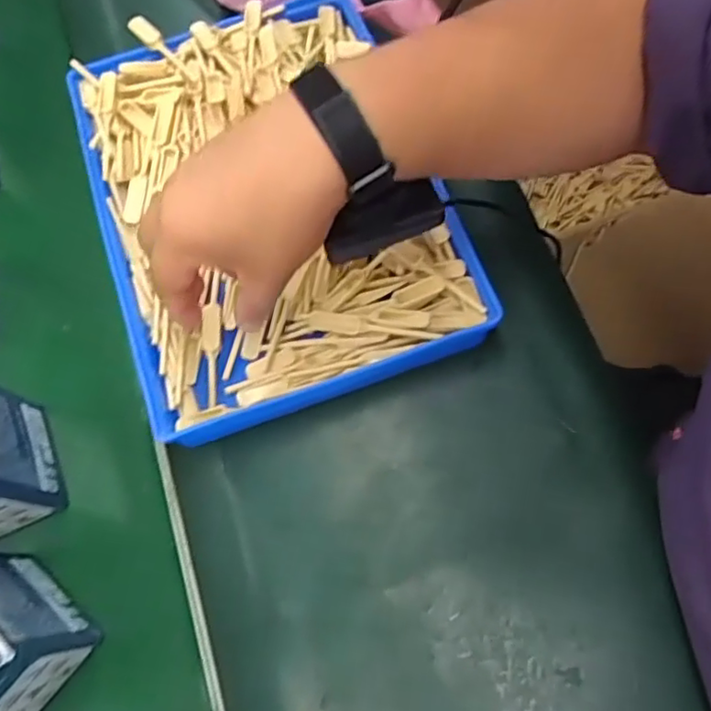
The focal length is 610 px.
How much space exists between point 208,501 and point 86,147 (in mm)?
273

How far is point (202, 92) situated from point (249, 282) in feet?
0.687

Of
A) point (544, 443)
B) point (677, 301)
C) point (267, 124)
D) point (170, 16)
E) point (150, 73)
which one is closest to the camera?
point (267, 124)

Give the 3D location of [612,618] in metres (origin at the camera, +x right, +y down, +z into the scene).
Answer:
(0.153, 0.156, 0.354)

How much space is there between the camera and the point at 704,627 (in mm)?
313

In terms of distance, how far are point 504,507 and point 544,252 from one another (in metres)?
0.191

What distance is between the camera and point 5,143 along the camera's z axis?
57.8 centimetres

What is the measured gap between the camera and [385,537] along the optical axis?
0.388 meters

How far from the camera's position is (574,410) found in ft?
1.328

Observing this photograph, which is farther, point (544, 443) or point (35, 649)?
point (544, 443)

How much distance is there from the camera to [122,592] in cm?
40.1

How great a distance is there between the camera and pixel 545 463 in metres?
0.394

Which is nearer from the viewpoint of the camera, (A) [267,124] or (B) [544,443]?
(A) [267,124]

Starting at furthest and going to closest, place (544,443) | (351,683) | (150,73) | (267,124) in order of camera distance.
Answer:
(150,73), (544,443), (351,683), (267,124)

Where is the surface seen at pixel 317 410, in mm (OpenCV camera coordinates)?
(-26, 38, 414)

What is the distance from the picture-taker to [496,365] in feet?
1.359

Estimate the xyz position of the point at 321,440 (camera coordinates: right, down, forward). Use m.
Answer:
(-0.023, 0.057, 0.409)

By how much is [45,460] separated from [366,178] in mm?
287

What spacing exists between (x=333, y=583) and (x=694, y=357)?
0.495 metres

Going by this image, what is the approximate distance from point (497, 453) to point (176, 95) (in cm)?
35.2

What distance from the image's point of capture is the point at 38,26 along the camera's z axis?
587mm

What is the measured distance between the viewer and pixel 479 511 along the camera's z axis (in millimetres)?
388

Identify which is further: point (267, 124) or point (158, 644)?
point (158, 644)
